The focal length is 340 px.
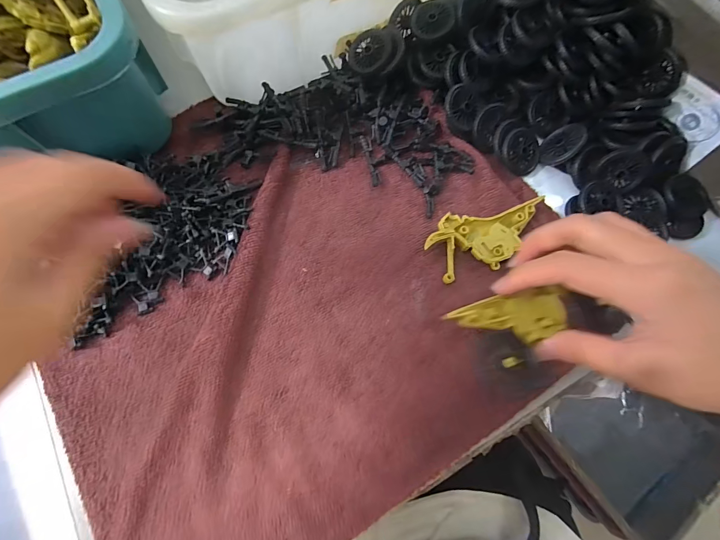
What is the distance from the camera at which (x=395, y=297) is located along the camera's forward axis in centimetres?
26.2

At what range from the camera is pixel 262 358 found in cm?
24.4

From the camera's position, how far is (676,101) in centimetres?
27.8

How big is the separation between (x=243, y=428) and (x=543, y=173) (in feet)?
1.042

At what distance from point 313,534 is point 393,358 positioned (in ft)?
0.390

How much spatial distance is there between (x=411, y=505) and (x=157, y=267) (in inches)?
12.75

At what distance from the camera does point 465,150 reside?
0.294m

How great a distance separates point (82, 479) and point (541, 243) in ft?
1.063

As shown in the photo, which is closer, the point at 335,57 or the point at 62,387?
the point at 62,387

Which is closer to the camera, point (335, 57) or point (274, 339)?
point (274, 339)

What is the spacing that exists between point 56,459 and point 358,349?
0.695 ft

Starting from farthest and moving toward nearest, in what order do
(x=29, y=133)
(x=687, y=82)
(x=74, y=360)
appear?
(x=687, y=82)
(x=74, y=360)
(x=29, y=133)

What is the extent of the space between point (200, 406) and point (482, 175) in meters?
0.277

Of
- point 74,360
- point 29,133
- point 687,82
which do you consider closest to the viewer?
point 29,133

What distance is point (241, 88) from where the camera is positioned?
0.281 metres

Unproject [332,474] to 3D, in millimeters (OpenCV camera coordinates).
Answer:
(-18, 134, 223)

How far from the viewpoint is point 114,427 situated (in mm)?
228

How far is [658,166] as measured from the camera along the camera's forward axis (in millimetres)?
276

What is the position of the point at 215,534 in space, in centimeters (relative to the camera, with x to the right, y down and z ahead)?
(-8.9, 16.4, 21.1)

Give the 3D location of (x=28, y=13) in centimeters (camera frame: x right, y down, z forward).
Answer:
(-21.0, -16.3, 21.6)

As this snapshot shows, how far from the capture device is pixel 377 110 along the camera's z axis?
0.299 meters

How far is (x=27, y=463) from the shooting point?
224 millimetres
